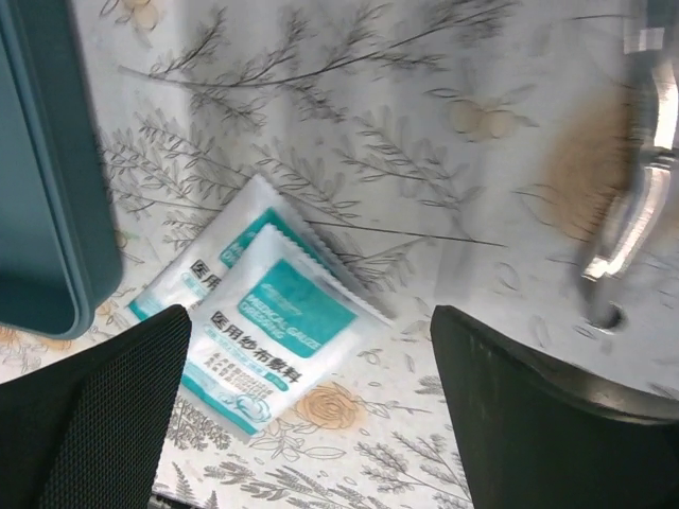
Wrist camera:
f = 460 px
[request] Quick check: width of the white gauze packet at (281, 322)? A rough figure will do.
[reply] About 2 in.
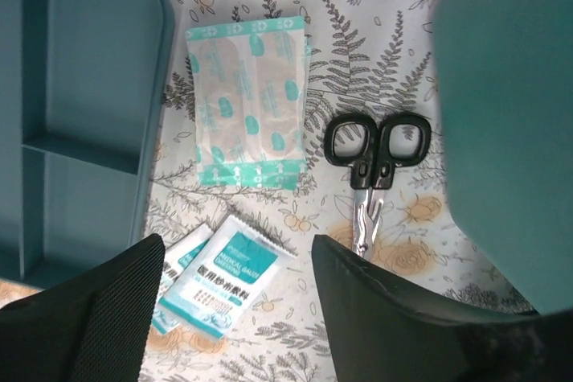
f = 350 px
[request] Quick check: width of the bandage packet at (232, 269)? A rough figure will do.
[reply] About 2 in.
